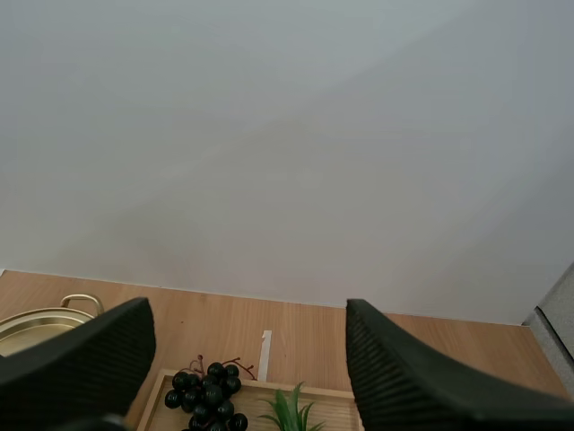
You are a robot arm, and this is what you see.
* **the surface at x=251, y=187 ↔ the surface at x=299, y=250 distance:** 4.8 inches
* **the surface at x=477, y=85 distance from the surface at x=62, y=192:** 20.4 inches
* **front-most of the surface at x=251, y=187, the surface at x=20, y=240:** The surface at x=251, y=187
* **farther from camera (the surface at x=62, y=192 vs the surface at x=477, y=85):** The surface at x=62, y=192
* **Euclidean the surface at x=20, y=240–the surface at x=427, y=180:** 23.3 inches
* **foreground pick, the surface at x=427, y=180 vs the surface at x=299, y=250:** The surface at x=427, y=180
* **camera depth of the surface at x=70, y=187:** 18.0 inches
